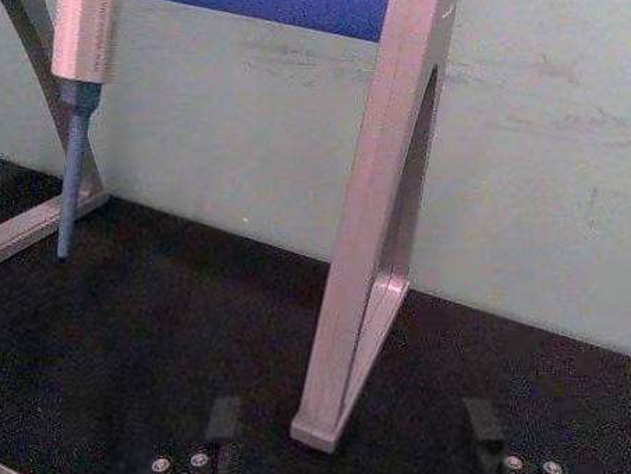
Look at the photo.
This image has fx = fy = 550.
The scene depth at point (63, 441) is twenty-nine centimetres.
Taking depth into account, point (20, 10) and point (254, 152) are nineteen centimetres apart.
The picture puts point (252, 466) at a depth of twenty-nine centimetres.
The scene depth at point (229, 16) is forty centimetres.
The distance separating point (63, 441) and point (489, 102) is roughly thirty-two centimetres.
